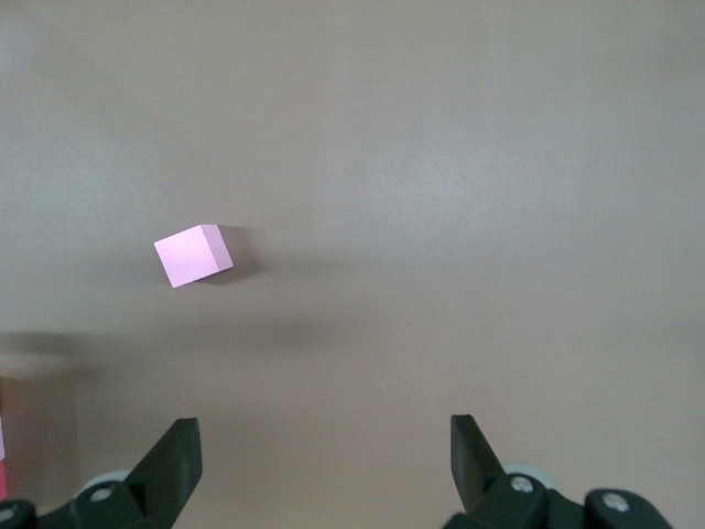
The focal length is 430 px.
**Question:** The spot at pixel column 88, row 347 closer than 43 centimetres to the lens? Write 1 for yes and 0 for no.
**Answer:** 0

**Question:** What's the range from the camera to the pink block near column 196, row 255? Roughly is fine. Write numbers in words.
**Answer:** fifty centimetres

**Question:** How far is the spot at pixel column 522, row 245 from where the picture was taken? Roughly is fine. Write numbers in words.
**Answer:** fifty-five centimetres

